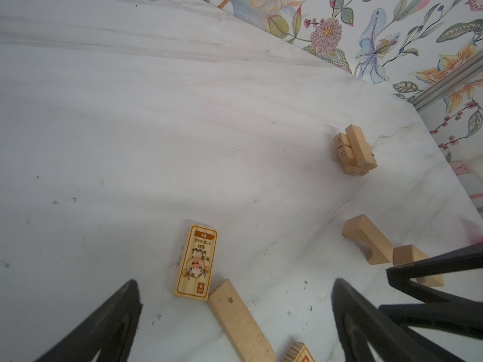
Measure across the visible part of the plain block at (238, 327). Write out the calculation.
Real size ≈ 2.7 cm
Edges: (226, 335), (253, 318)
Apparent size = sqrt((253 - 226)^2 + (335 - 318)^2) = 32 px
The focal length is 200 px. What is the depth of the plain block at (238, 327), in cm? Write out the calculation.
Depth = focal length * real size / apparent size = 200 * 2.7 / 32 = 16.9 cm
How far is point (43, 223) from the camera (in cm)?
16.7
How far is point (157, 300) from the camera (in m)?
0.175
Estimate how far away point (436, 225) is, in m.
0.416
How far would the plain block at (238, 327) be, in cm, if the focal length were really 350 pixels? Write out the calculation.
Depth = focal length * real size / apparent size = 350 * 2.7 / 32 = 29.5 cm
